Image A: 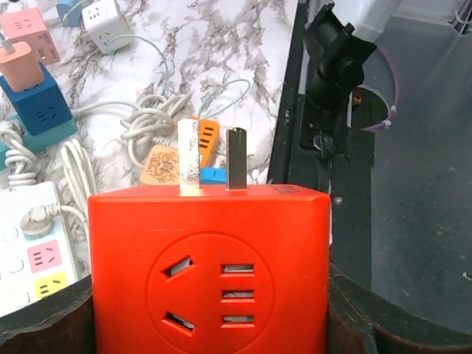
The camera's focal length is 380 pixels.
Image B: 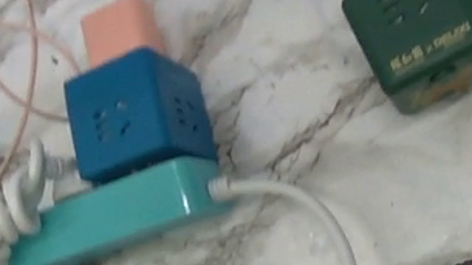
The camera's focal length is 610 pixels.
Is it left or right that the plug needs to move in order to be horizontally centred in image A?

right

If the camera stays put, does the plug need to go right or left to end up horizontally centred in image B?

left

